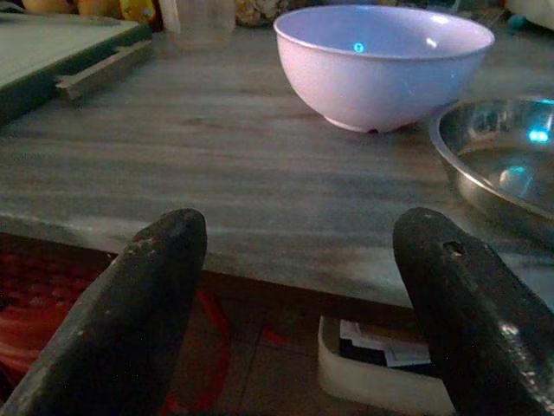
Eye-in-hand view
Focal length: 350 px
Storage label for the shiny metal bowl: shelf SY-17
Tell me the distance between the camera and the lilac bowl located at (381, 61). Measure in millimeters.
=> Measured from the camera, the lilac bowl located at (381, 61) is 194 mm away.
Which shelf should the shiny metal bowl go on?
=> The shiny metal bowl should go on shelf SY-17.
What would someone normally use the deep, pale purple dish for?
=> It is normally used for holding, mixing or serving food.
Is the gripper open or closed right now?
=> It's open.
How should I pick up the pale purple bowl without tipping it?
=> Grip the rim gently, keeping it level.
